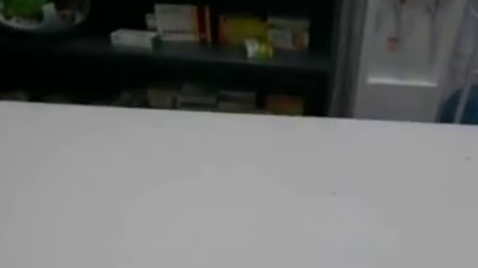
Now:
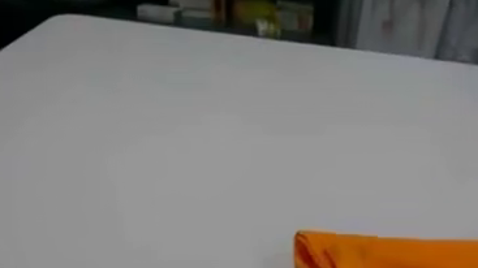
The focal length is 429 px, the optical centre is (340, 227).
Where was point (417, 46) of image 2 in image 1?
[428, 61]
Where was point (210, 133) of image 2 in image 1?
out of view
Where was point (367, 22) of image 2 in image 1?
[371, 41]
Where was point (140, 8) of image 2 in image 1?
[114, 34]
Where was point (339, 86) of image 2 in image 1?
[361, 202]
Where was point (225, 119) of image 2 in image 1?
out of view
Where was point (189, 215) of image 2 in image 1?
out of view
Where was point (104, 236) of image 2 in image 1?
out of view
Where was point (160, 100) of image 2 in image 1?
out of view
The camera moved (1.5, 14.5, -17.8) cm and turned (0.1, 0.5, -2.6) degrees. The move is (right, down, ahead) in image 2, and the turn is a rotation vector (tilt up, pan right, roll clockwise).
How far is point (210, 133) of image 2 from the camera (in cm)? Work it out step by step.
In image 1: out of view, so can't triangulate
Estimated depth ≈ 37.7 cm
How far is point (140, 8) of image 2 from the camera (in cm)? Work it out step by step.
In image 1: (114, 34)
Lens distortion: small
With the camera's turn undone = (114, 34) rotated by (-0.1, -0.5, 2.6) degrees = (118, 24)
Shift in x = 118 − 140 = -22 px
Pixels from centre = 118 − 340 = -222 px
Depth = (focal length × move right − pixels from centre × move ahead) ÷ shift = (429 × 1.5 − (-222) × (-17.8)) ÷ (-22) = (643.5 − 3951.6) ÷ (-22) = -3308.1 ÷ (-22) = 150.4 cm
